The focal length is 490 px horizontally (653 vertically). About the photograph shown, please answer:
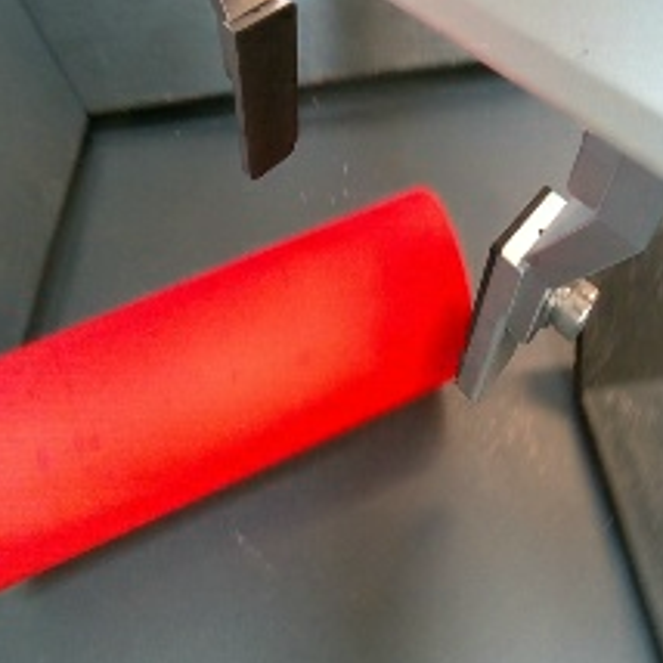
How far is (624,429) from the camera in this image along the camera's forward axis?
0.513ft

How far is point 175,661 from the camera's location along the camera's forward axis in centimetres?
13.9

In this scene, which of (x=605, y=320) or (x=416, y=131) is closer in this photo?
(x=605, y=320)

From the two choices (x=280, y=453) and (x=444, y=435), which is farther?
(x=444, y=435)

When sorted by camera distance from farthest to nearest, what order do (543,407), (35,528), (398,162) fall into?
(398,162) > (543,407) > (35,528)

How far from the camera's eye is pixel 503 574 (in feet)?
0.476

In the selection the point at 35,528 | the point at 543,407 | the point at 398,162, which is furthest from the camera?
the point at 398,162

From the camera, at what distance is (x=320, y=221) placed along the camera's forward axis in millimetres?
218

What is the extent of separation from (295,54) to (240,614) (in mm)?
130

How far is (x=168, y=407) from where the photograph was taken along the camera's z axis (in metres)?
0.129

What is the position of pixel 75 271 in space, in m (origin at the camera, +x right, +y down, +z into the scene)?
(-0.113, -0.020, 0.213)

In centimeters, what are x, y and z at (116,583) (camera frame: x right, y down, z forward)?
(-6.8, 6.0, 15.0)

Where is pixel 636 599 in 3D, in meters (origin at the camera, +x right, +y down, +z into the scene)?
(0.089, 0.059, 0.140)

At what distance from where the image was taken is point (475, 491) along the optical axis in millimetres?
158

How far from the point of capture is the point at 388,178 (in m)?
0.229

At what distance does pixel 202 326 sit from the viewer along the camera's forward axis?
13.4 centimetres

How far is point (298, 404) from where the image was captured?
136 millimetres

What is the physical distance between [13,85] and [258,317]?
0.175 m

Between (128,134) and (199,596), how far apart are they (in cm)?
18.9

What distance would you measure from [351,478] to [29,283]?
145 mm

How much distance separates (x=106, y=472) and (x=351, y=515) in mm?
74

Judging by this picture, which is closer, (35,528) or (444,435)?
(35,528)

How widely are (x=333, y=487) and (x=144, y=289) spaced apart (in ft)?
0.347
